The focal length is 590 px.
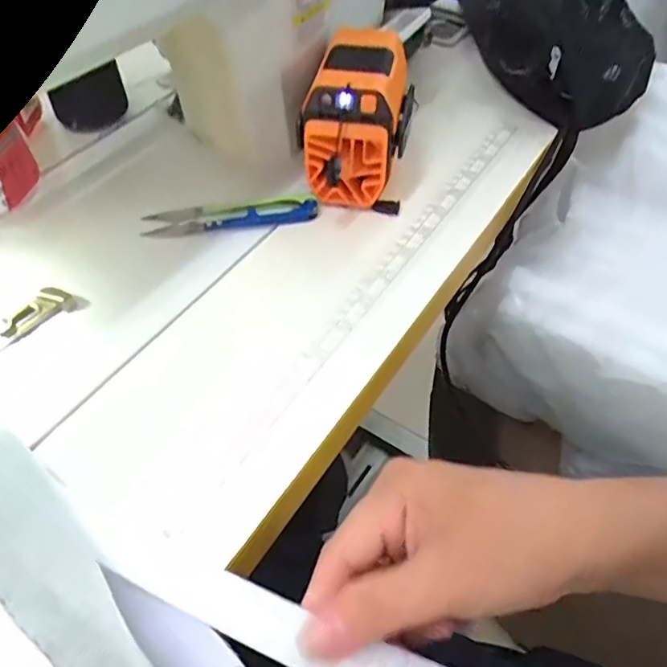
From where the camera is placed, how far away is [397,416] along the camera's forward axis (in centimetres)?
108.0

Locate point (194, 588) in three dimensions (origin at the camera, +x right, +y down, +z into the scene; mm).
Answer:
(-55, 101, 233)

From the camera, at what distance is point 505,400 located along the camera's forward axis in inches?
22.38

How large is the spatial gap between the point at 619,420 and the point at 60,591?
1.383 feet

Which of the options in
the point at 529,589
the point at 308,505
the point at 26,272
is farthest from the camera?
the point at 308,505

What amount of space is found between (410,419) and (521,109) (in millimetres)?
681

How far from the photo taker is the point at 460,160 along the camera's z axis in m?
0.523

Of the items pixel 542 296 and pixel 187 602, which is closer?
pixel 187 602

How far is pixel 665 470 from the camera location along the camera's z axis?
48.2cm

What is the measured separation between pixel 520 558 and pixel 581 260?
1.067 feet

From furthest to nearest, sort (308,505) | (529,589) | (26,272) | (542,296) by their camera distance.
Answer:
(308,505)
(542,296)
(26,272)
(529,589)

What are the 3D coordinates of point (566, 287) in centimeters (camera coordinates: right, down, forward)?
(18.6, -3.7, 46.8)

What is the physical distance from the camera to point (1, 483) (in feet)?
0.868

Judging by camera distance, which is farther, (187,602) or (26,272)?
(26,272)

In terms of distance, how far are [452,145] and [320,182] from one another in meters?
0.177

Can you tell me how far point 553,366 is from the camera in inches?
19.09

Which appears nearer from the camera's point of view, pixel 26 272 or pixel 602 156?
pixel 26 272

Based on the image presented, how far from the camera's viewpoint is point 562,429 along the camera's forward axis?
545 millimetres

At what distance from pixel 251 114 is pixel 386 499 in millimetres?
296

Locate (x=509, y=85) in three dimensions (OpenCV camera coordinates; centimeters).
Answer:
(15.2, -21.4, 50.7)

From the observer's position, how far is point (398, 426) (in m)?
1.087

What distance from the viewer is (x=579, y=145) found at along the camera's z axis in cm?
49.0

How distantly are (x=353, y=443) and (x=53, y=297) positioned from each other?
31.47 inches
